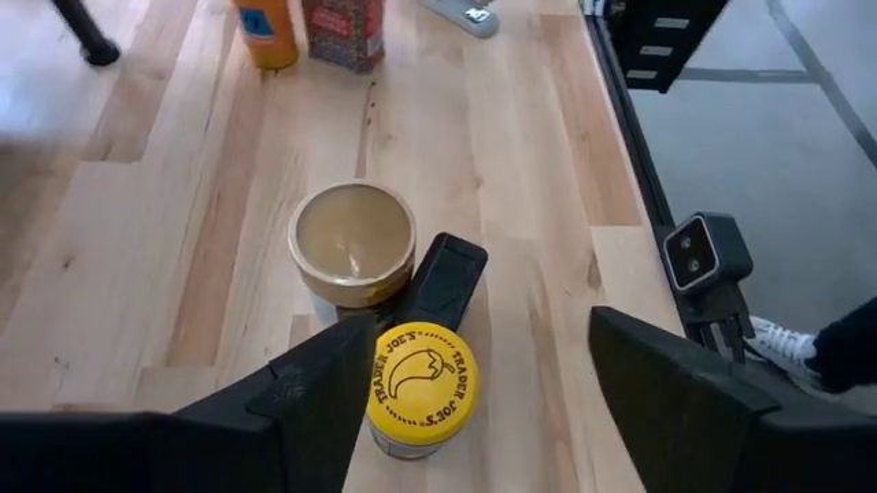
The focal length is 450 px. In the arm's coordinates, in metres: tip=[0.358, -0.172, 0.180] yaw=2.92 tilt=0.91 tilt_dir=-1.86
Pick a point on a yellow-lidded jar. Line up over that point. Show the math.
Yellow-lidded jar: at (421, 386)
Spot straight below the gripper: (450, 401)
Error right in the image ≈ -0.011 m
Error up in the image ≈ 0.005 m
Image right, in the arm's axes = (cos(yaw), sin(yaw)) = (cos(2.92), sin(2.92)) = (-0.976, 0.220)
Image up, in the arm's axes = (-sin(yaw), cos(yaw)) = (-0.220, -0.976)
Move = error right × image right + error up × image up = -0.011 × (-0.976, 0.220) + 0.005 × (-0.220, -0.976) = (0.010, -0.007) m
Goal = tip + move = (0.358, -0.172) + (0.010, -0.007) = (0.368, -0.179) m
Length of the move = √(0.010² + (-0.007)²) = 0.012 m
Already lined up (within 0.02 m)? 0.012 < 0.02, so yes
